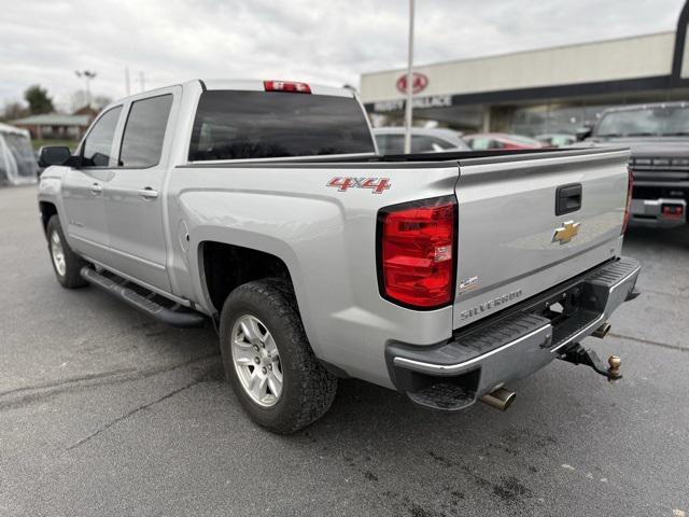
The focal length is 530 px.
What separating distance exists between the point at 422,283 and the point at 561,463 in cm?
137

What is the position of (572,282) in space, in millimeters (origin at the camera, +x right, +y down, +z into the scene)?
(1269, 135, 2926)

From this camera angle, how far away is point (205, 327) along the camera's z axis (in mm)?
4559

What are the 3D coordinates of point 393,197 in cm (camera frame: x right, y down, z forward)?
(19, -24, 207)

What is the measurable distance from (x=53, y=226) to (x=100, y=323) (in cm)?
158

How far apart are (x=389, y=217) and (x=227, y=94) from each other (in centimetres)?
206

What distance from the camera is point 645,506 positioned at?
2344 mm

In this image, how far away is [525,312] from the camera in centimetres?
257

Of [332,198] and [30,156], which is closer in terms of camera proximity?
[332,198]

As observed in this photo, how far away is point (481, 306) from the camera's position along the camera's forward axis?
2.30m

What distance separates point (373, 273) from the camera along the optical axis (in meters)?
2.15

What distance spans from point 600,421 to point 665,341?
1.57 meters

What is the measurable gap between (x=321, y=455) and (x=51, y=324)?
3234 millimetres

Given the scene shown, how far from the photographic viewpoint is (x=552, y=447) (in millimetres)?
2809

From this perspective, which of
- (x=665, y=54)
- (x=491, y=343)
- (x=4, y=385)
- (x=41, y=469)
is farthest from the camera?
(x=665, y=54)

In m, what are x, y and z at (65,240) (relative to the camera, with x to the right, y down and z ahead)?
(-2.86, -0.18, 5.38)

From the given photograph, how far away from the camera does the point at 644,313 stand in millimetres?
4840

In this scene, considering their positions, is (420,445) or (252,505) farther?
(420,445)

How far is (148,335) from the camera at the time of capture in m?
4.43

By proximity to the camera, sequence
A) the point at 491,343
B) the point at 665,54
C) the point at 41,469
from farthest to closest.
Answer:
1. the point at 665,54
2. the point at 41,469
3. the point at 491,343

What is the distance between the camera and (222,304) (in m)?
3.34

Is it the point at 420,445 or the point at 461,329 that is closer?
the point at 461,329

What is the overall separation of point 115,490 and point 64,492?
24 centimetres
